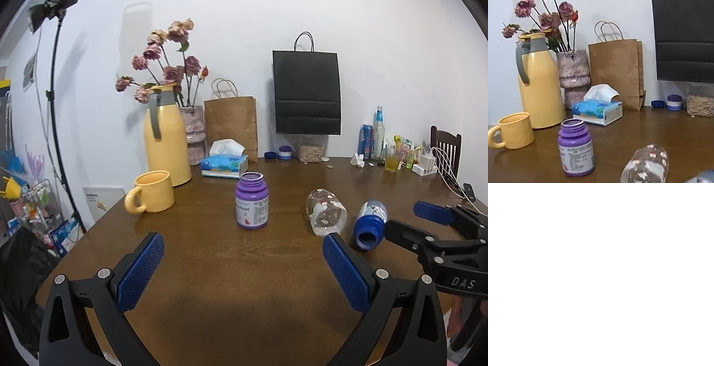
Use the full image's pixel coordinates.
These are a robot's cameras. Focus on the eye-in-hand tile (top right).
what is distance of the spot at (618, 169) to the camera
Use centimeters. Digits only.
36

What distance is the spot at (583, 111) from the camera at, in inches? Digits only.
25

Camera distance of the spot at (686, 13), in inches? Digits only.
22

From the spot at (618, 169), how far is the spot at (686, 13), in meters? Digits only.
0.50

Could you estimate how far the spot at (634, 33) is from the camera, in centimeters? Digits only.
76

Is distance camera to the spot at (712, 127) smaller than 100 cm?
Yes

